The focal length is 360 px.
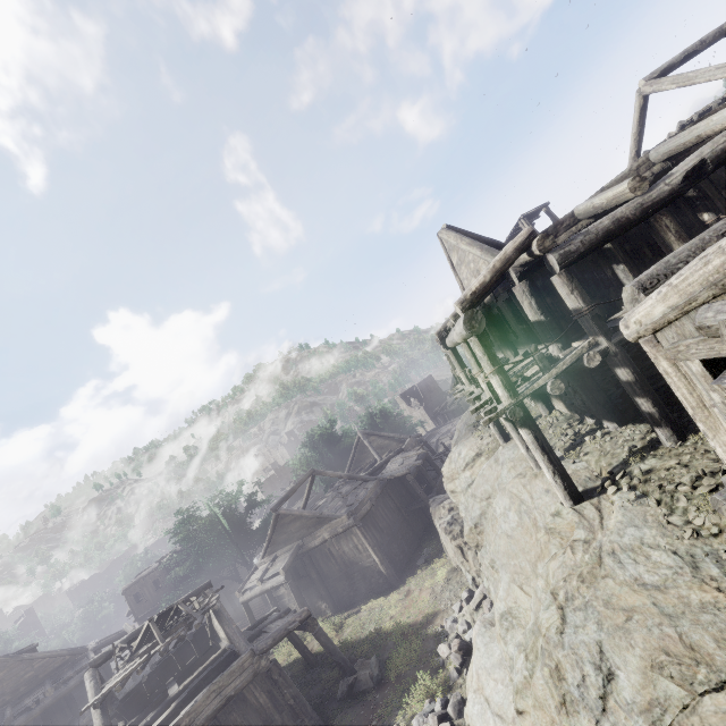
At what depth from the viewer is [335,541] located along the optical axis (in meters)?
22.5

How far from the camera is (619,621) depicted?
16.5 feet

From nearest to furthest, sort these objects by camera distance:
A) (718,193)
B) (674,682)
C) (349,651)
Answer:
1. (674,682)
2. (718,193)
3. (349,651)

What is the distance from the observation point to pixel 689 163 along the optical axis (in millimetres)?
7688

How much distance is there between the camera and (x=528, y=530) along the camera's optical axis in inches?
368

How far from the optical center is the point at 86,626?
60.9 m

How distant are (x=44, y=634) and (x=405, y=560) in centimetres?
8488

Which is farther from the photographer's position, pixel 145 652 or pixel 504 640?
pixel 145 652

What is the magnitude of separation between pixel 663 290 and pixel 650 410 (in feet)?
16.1

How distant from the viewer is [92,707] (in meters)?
12.8

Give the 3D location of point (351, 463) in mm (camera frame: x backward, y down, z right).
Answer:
(-37469, 10362, -1229)

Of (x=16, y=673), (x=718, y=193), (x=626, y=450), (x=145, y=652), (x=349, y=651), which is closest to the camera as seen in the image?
(x=626, y=450)

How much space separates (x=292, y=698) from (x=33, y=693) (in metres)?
21.5

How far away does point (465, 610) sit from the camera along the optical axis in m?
13.8

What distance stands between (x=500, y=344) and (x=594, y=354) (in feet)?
22.7

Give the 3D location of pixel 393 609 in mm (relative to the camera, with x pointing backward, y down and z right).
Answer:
(-18375, 12489, 1522)

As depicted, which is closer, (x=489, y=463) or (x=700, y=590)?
(x=700, y=590)

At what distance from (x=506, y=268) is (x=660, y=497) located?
5.51 metres

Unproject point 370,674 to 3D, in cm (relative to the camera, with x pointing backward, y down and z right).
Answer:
(-1411, 1210, 29)

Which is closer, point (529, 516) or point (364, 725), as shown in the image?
point (529, 516)

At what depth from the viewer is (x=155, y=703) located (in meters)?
16.3

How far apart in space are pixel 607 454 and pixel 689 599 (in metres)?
4.67

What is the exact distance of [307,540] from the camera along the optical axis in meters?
23.6
